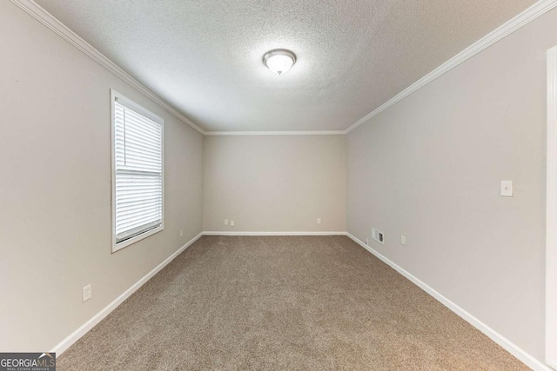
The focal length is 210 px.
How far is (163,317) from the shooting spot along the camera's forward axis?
1975 mm

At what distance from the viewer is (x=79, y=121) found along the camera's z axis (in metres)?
1.78

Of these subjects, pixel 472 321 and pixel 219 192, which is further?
pixel 219 192

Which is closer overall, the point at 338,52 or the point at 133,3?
the point at 133,3

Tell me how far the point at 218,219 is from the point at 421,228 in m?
4.00

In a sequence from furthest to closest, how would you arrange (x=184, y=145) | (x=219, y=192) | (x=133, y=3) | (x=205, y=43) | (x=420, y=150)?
(x=219, y=192), (x=184, y=145), (x=420, y=150), (x=205, y=43), (x=133, y=3)

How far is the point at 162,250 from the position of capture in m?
3.12

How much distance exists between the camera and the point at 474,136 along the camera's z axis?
1894mm

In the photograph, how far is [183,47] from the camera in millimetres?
1834

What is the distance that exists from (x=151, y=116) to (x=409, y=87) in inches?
133

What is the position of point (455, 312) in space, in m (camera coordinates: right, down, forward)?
(1.71, 1.23, 2.04)

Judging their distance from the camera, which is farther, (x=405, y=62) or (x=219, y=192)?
(x=219, y=192)

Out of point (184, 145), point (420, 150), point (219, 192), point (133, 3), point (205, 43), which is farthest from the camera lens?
point (219, 192)

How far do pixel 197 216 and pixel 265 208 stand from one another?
1502 mm

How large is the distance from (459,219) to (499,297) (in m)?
0.67

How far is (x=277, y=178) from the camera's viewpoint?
4.99m

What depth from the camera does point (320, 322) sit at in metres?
1.92

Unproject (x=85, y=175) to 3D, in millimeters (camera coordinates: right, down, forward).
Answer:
(-1672, -91, 1829)

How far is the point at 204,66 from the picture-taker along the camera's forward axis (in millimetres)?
2139

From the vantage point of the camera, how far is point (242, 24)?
1579mm

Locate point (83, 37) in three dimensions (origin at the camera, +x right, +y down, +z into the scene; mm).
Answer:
(-1598, -1216, 1732)

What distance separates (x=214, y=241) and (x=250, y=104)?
2845 millimetres

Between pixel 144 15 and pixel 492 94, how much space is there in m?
2.76
